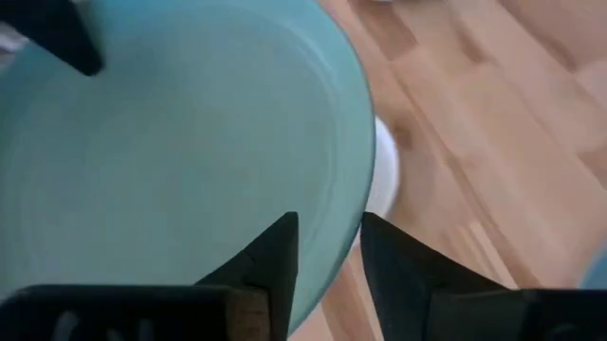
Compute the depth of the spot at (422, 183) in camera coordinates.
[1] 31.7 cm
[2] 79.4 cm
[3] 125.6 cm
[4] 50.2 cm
1
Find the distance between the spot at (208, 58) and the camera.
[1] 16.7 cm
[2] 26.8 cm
1
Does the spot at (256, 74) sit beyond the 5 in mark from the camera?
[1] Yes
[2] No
1
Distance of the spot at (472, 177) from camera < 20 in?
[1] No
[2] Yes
2
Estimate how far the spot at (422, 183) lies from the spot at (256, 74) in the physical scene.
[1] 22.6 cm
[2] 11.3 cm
1
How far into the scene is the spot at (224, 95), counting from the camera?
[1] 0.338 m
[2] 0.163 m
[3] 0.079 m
2
